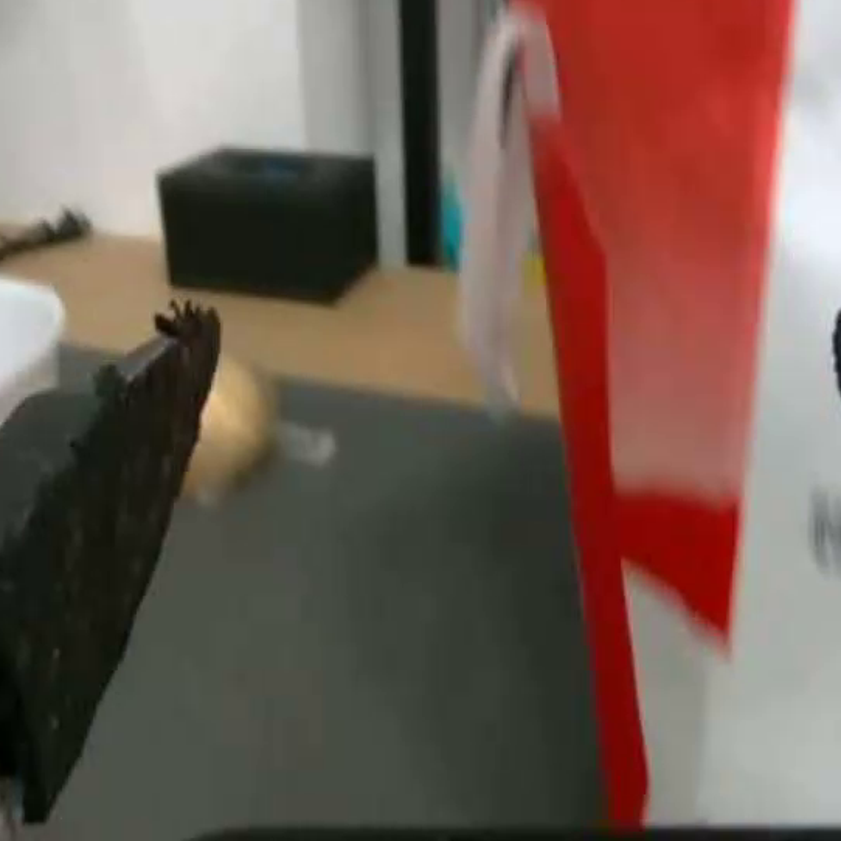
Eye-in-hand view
What is the true length of the black tissue box, not its size in pixels?
Answer:
22.8 cm
